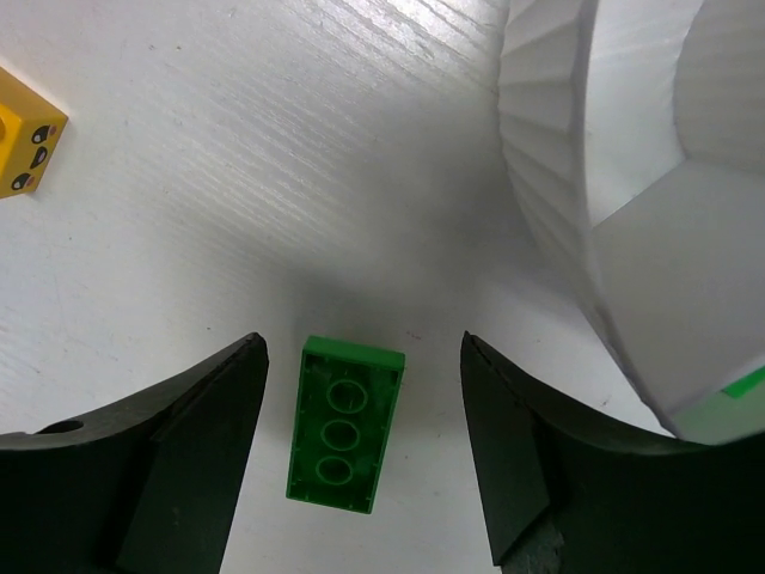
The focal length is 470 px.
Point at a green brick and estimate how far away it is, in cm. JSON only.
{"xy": [349, 379], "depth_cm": 14.5}
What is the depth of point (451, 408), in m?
0.185
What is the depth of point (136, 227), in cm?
16.6
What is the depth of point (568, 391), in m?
0.177
